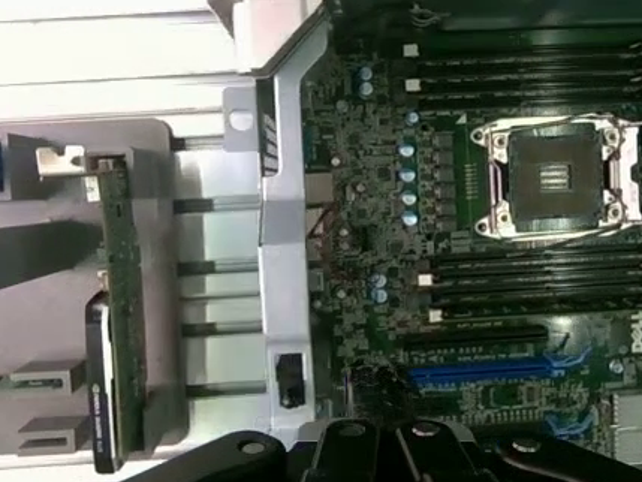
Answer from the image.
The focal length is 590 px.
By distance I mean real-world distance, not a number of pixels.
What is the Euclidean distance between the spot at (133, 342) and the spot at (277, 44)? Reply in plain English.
That's roughly 20.3 cm.
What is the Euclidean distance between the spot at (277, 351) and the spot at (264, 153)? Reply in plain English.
That's roughly 7.3 cm.
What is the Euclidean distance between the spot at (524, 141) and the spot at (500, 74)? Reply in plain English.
That's roughly 4.3 cm.
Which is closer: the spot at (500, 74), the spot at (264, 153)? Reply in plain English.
It looks like the spot at (264, 153) is nearer.
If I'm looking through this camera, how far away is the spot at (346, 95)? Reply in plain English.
The depth is 35.2 cm.
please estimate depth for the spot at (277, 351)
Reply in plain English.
It's about 21.5 cm away.
